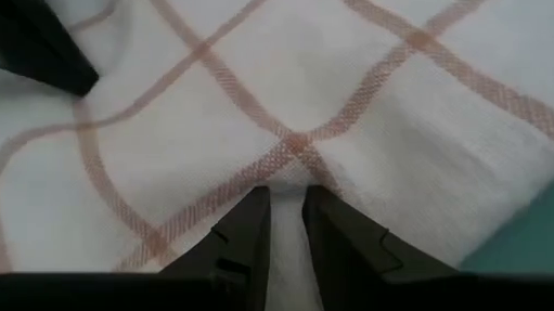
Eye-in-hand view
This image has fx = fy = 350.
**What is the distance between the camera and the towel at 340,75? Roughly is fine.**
13 centimeters

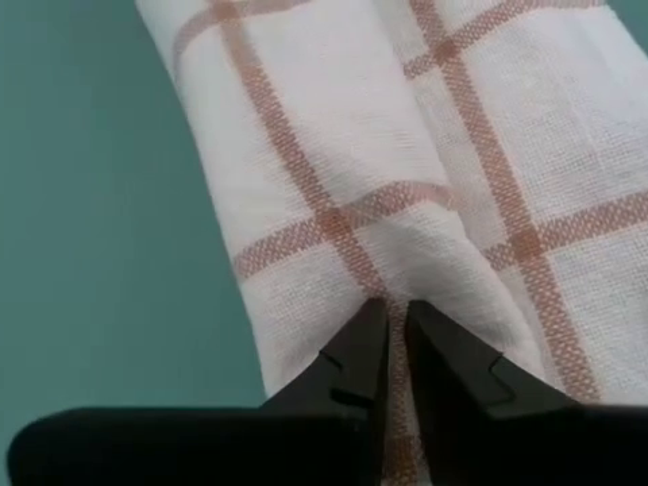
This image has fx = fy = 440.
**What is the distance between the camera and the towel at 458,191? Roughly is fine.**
11 centimeters

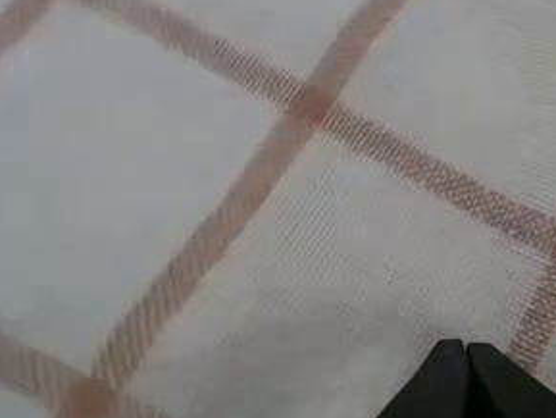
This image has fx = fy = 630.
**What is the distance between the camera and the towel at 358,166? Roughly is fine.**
13 centimeters

